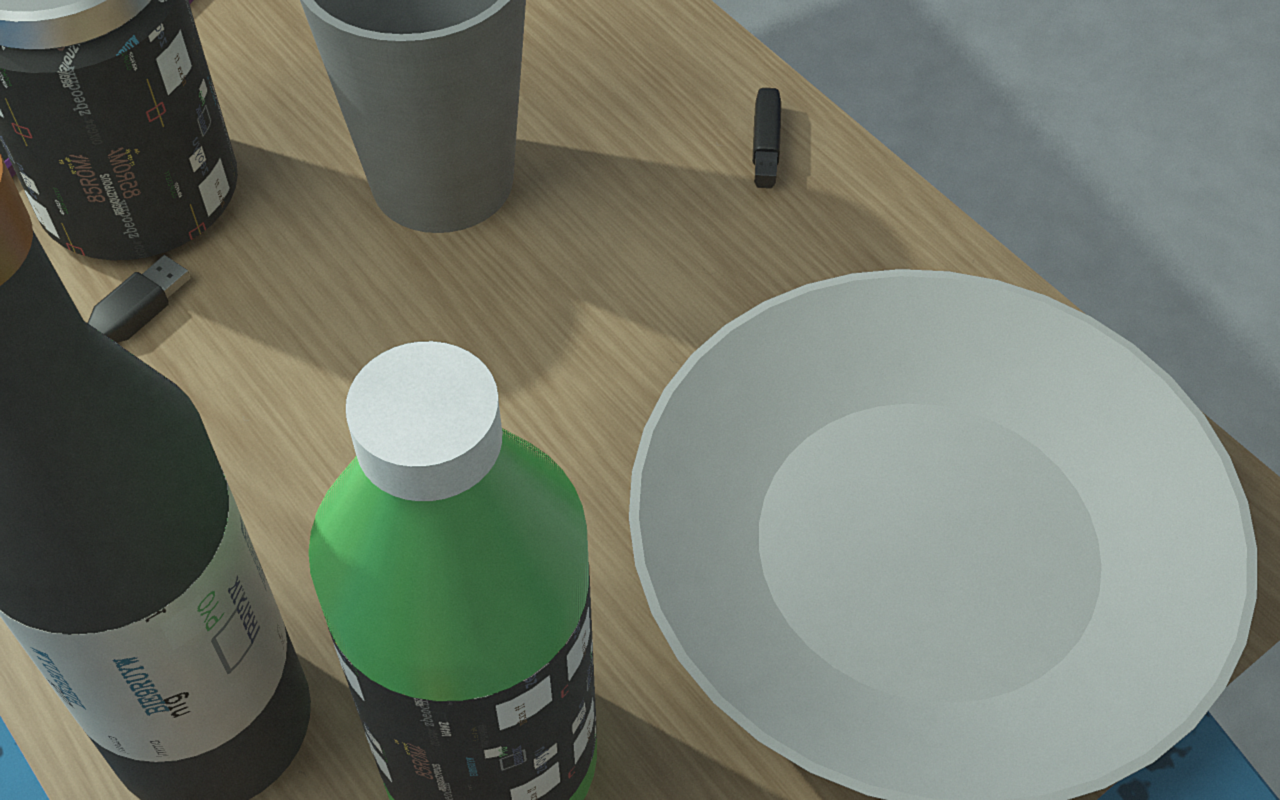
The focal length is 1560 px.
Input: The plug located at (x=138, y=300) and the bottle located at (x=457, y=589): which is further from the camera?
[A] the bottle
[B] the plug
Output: [B] the plug
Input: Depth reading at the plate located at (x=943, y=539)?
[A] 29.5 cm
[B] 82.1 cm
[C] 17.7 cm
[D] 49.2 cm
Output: [D] 49.2 cm
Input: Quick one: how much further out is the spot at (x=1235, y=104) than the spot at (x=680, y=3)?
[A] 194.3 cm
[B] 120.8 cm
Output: [B] 120.8 cm
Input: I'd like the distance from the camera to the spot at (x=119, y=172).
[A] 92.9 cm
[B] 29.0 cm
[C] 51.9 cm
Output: [C] 51.9 cm
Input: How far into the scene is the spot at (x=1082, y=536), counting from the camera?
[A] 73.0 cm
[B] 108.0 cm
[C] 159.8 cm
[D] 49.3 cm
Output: [D] 49.3 cm
